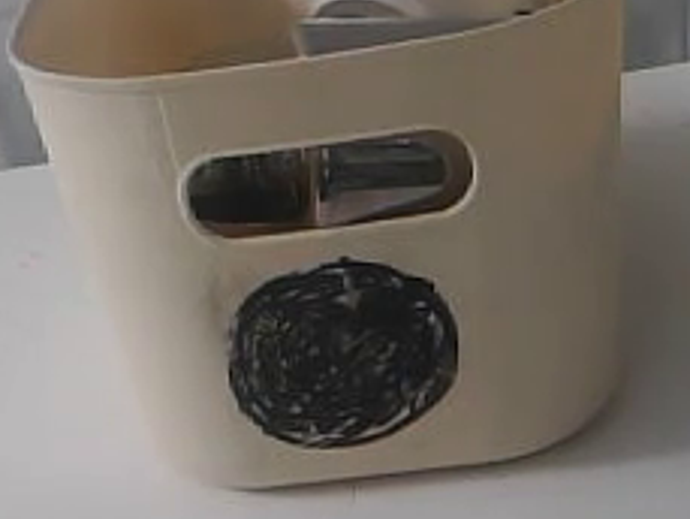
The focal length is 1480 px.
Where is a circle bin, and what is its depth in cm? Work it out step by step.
Pixel: (447, 336)
Opposite edges: (67, 206), (617, 119)
Apparent span = sqrt((617 - 67)^2 + (206 - 119)^2) = 557 px
Real span ≈ 15.5 cm
Depth = focal length * real span / apparent span = 1480 * 15.5 / 557 = 41.2 cm
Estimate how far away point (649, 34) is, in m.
0.77
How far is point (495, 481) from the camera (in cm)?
45.0
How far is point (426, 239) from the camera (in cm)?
40.3
